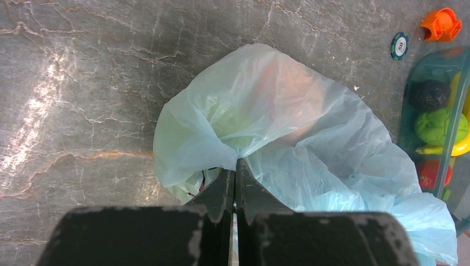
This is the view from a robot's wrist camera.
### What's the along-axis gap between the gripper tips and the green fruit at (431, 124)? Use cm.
18

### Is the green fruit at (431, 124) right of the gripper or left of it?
right

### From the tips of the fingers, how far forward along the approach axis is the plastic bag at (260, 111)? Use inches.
2

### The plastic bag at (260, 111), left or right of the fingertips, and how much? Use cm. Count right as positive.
+2

